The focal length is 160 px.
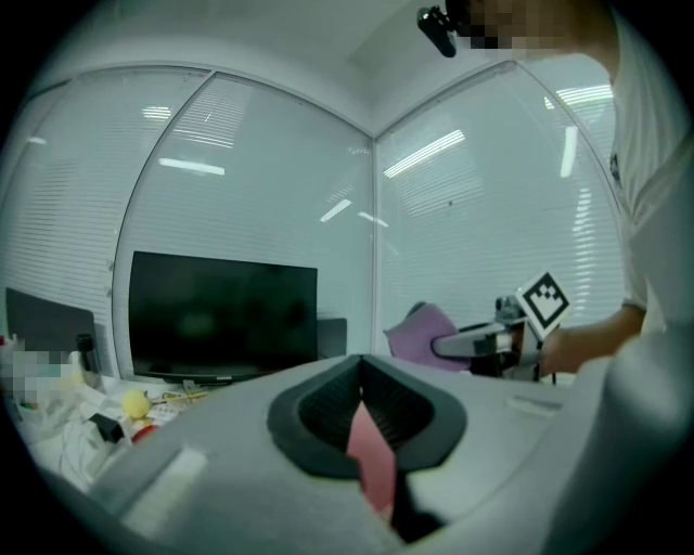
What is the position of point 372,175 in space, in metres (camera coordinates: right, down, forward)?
(0.139, -0.755, 1.104)

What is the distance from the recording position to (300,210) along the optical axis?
77.4 centimetres

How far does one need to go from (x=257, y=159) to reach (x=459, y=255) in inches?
41.88

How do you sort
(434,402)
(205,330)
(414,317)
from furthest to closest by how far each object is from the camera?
(205,330) → (414,317) → (434,402)

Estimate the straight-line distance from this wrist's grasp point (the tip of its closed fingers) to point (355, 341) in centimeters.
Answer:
88.6

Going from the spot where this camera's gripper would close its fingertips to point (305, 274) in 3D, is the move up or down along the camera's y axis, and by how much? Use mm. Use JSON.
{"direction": "up", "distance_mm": 58}

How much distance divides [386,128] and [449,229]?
1.035 meters

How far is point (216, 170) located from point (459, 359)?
1023 mm

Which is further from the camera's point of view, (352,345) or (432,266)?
(352,345)

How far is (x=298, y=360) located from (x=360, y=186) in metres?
1.060

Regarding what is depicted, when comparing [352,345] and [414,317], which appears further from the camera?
[352,345]

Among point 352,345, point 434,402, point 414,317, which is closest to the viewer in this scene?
point 434,402

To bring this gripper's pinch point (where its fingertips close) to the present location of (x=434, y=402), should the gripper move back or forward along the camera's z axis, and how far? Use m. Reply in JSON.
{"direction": "back", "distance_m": 0.060}

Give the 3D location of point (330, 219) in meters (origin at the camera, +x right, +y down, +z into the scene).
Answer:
(-0.131, -0.315, 0.874)

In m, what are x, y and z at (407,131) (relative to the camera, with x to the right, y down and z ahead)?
(0.376, -1.023, 0.904)

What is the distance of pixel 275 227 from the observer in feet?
2.296

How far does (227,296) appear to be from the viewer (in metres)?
0.433

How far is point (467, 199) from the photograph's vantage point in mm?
631

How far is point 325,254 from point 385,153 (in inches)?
36.29

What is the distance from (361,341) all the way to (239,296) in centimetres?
73.3

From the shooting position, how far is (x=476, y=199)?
59.9 centimetres

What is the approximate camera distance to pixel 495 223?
54.2 cm

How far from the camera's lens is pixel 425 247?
0.799 meters

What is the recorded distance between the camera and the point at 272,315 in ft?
1.663

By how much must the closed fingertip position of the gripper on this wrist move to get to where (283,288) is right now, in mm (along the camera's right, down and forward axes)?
(-250, -9, 428)

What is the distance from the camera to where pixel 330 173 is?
0.887 metres

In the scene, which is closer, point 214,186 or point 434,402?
point 434,402
